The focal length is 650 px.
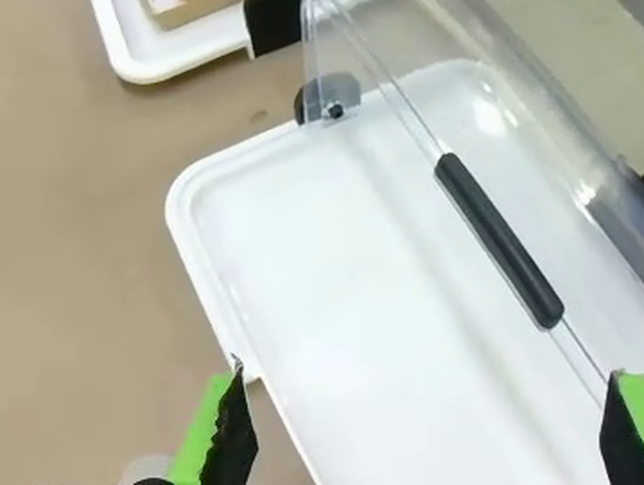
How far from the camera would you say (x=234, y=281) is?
486mm

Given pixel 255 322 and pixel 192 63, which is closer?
pixel 255 322

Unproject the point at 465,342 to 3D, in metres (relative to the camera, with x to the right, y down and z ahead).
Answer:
(0.101, 0.072, 0.454)

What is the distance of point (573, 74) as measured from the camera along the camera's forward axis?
1701 millimetres

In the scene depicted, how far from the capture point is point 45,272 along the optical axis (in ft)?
1.672

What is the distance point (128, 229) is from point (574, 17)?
5.618 feet

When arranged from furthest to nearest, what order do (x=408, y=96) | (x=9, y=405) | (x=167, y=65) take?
1. (x=167, y=65)
2. (x=9, y=405)
3. (x=408, y=96)

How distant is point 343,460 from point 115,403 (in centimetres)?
17.3

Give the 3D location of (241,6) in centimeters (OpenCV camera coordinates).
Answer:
(-8.5, -23.2, 61.5)

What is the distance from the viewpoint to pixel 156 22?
2.011 ft

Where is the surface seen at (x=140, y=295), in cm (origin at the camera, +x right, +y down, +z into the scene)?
(-14.2, 4.2, 49.4)

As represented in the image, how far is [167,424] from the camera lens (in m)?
0.448

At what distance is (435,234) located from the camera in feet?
1.619

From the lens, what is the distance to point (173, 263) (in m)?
0.505

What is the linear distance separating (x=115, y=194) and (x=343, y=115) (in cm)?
20.5

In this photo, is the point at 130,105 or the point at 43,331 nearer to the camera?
the point at 43,331

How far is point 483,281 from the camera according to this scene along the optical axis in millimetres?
473

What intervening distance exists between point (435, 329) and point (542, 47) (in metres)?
1.537

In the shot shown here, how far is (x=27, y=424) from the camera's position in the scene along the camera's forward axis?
0.453 metres

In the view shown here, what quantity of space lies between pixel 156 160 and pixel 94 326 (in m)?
0.153

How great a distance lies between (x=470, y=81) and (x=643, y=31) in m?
1.759

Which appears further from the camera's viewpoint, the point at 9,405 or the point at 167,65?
the point at 167,65

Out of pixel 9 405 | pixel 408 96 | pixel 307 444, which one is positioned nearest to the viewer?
pixel 408 96
